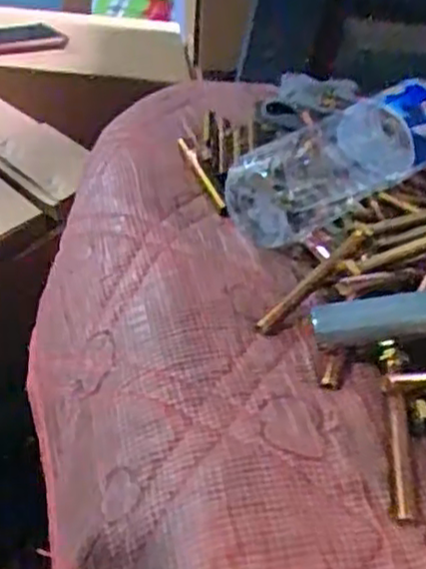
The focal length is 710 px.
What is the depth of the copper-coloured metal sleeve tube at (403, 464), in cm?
34.2
